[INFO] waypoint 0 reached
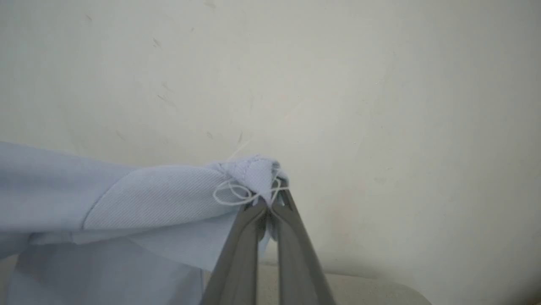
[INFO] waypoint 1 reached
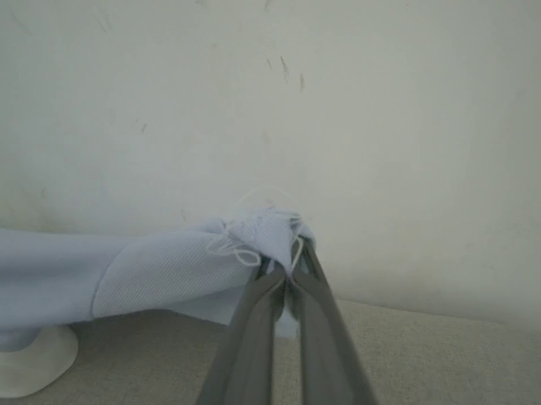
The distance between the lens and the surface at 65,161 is 377 mm.
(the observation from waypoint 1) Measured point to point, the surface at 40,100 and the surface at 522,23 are 489 mm apart.
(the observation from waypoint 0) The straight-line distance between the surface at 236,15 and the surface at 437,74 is 327 mm.
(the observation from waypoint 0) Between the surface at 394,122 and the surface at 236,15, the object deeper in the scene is the surface at 394,122.
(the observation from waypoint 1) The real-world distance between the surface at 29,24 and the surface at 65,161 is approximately 164 mm.
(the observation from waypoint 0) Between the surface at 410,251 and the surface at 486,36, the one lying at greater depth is the surface at 410,251.
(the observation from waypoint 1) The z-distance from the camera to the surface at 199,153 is 337 mm.
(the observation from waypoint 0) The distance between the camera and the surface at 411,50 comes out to 311 mm.
